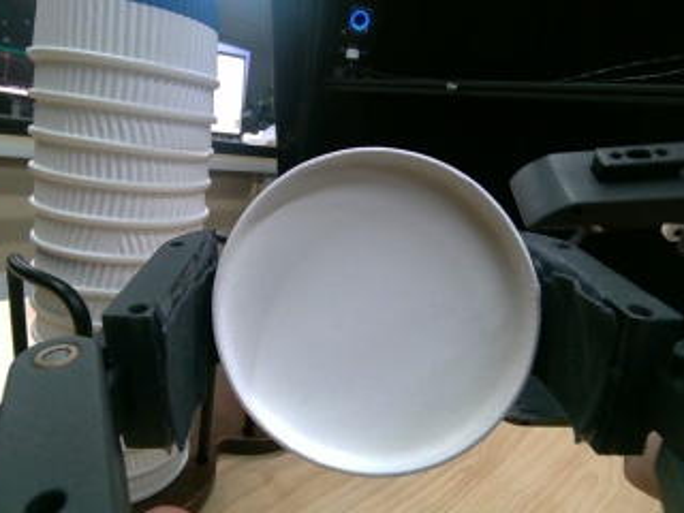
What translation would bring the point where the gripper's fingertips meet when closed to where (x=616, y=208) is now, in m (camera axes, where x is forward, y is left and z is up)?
(0.002, -0.062, 0.014)

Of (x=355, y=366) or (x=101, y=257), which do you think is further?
(x=101, y=257)

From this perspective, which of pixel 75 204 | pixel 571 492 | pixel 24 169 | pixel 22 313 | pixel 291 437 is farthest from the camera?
pixel 24 169

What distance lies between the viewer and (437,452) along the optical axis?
3.39 inches

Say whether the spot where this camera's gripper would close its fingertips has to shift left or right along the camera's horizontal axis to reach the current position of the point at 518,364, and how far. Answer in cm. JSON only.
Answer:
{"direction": "right", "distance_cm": 2.9}

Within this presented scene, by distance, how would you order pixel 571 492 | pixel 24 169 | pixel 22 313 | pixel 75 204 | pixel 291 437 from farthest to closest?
pixel 24 169 > pixel 571 492 > pixel 22 313 > pixel 75 204 > pixel 291 437

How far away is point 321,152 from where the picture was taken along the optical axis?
1.58 m

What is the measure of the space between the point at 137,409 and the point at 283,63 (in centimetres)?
158.9

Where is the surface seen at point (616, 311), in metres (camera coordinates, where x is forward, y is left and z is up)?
(0.074, -0.042, -0.008)

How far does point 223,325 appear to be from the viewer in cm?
8.9

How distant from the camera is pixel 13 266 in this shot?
189 millimetres

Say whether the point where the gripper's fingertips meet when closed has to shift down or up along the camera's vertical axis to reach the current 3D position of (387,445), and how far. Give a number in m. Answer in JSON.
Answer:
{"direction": "down", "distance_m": 0.033}

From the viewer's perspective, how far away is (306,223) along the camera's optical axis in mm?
95

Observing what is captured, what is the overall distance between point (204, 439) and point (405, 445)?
0.20 metres

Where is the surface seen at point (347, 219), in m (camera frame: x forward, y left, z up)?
(0.095, -0.001, 0.008)

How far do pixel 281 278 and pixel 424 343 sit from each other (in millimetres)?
31

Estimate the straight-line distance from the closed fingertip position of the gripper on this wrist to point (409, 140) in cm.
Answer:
136.1

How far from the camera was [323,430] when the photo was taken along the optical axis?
88mm

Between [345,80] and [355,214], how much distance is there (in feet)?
4.84

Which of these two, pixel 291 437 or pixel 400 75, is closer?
pixel 291 437

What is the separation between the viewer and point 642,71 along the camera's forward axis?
1.09m

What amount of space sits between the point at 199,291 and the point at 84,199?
0.401 feet

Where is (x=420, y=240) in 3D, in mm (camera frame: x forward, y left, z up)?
(95, -16, 3)

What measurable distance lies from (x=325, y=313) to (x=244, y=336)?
1.7 centimetres

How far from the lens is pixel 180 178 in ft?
0.64

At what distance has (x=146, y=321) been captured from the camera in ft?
0.23
